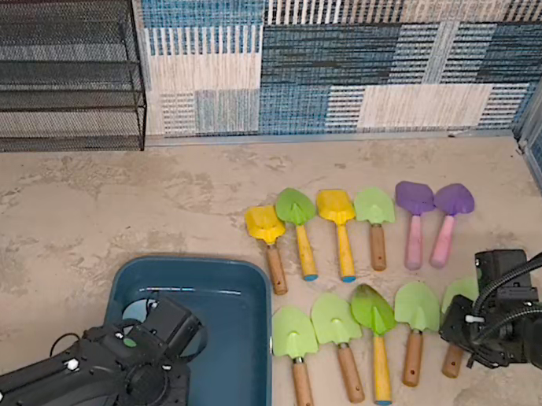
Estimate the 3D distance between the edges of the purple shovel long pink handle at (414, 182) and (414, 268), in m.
0.190
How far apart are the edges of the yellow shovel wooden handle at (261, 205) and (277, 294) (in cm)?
17.6
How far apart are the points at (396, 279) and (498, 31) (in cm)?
49.1
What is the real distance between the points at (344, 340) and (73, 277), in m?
0.466
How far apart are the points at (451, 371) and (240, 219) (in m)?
0.433
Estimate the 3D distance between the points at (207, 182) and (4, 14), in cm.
47.2
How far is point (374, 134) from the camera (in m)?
1.271
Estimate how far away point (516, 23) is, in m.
1.075
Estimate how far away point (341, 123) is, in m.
1.257
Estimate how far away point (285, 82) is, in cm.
117.8
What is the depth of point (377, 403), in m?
0.881
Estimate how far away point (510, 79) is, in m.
1.175
